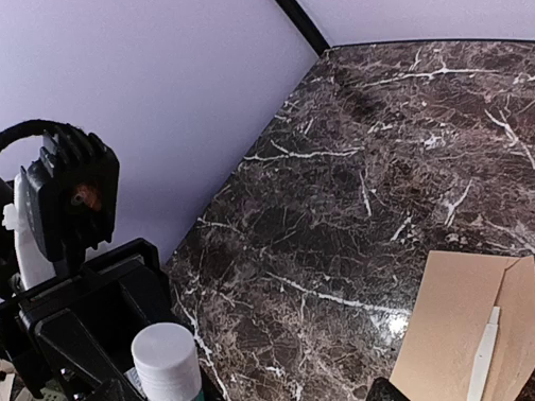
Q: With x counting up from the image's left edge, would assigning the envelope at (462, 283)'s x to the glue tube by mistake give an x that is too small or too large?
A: too large
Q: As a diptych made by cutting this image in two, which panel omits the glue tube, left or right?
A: right
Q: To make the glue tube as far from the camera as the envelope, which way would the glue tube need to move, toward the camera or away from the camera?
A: away from the camera
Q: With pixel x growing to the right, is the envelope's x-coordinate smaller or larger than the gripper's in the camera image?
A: larger
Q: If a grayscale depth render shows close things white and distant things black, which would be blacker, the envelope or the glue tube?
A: the envelope
